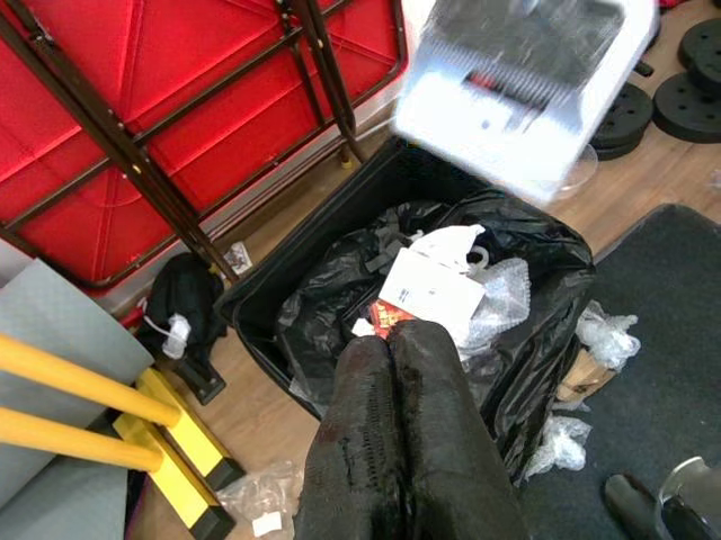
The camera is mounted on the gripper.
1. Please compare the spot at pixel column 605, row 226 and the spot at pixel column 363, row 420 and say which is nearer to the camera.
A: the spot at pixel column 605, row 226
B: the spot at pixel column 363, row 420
B
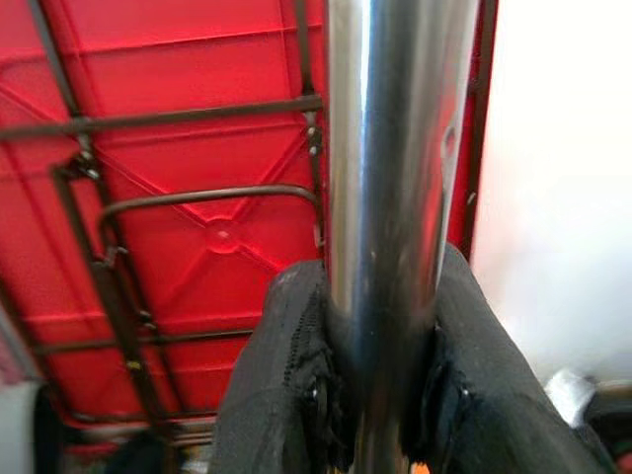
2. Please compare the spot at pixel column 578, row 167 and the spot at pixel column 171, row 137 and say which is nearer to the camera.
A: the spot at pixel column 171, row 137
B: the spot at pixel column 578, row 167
A
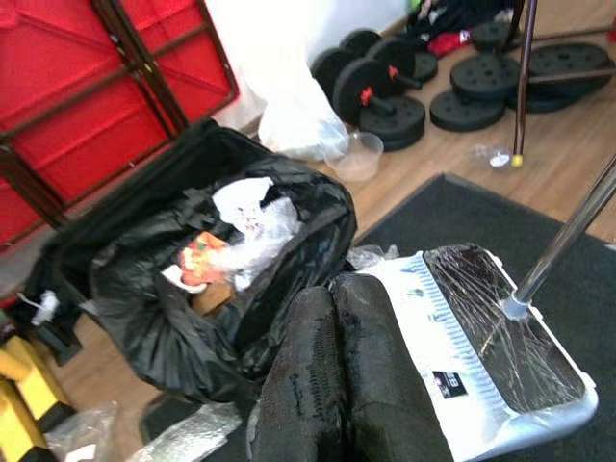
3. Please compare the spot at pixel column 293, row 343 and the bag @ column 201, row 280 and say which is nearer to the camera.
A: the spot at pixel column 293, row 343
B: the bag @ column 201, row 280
A
